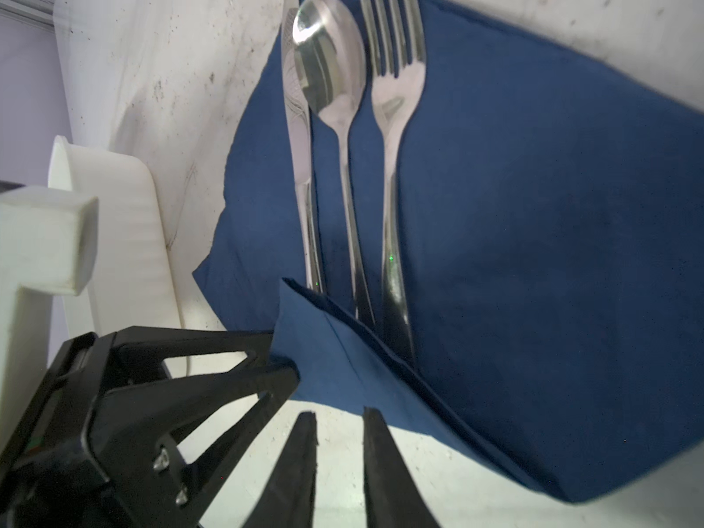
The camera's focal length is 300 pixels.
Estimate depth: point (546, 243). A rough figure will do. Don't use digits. Nine centimetres.
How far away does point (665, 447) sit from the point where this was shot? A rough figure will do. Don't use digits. Eight centimetres.
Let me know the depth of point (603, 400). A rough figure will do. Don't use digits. Nine centimetres.
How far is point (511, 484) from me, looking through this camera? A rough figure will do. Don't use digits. Eleven centimetres.
